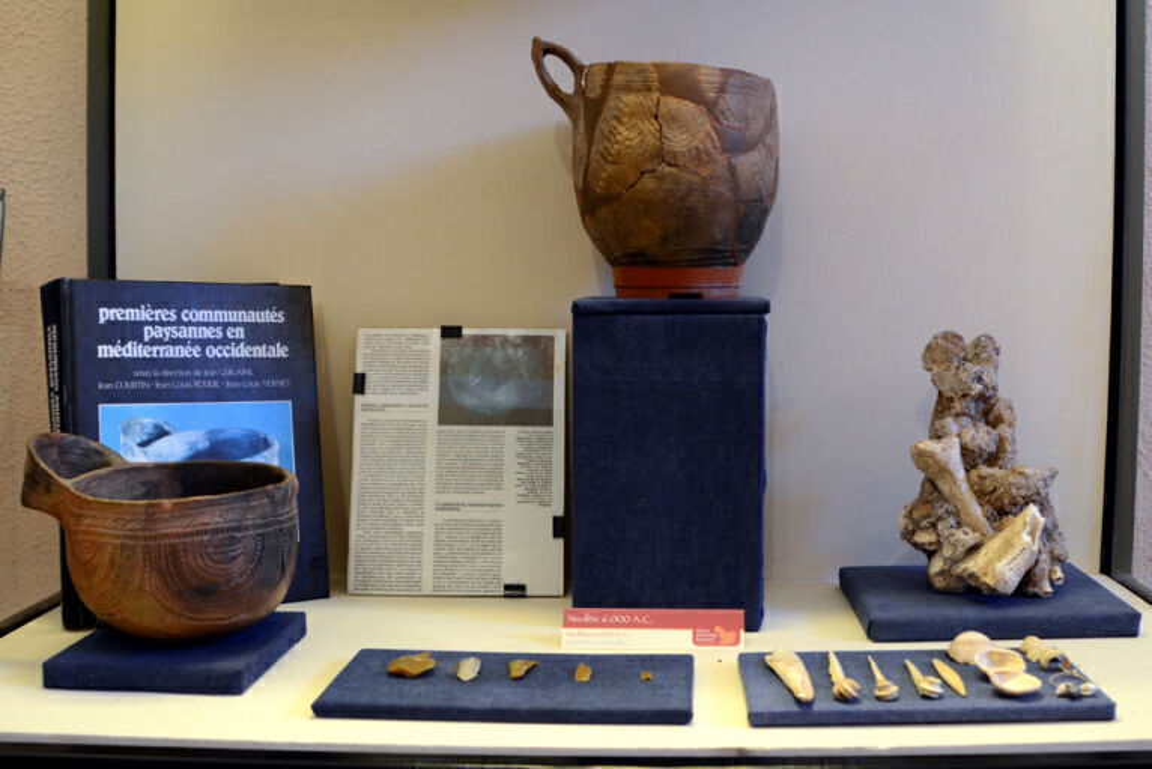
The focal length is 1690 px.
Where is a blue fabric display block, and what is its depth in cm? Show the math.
Location: (519, 694)
Edges: (321, 694), (691, 688)
Size in the image = √((691 − 321)² + (694 − 688)²) = 370 px
Actual size ≈ 28.8 cm
Depth = focal length × actual size / size in the image = 1690 × 28.8 / 370 = 131.5 cm
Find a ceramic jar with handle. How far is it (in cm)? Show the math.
Location: (668, 167)
Edges: (539, 38), (734, 294)
Size in the image = √((734 − 539)² + (294 − 38)²) = 322 px
Actual size ≈ 27.6 cm
Depth = focal length × actual size / size in the image = 1690 × 27.6 / 322 = 144.9 cm
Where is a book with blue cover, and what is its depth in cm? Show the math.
Location: (191, 387)
Edges: (41, 288), (321, 480)
Size in the image = √((321 − 41)² + (480 − 288)²) = 340 px
Actual size ≈ 31.4 cm
Depth = focal length × actual size / size in the image = 1690 × 31.4 / 340 = 156.1 cm
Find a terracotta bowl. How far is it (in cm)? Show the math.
Location: (169, 536)
Edges: (24, 488), (289, 575)
Size in the image = √((289 − 24)² + (575 − 488)²) = 279 px
Actual size ≈ 22.3 cm
Depth = focal length × actual size / size in the image = 1690 × 22.3 / 279 = 135.1 cm
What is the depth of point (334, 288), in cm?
166.4
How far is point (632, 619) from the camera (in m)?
1.448
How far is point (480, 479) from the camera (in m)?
1.614
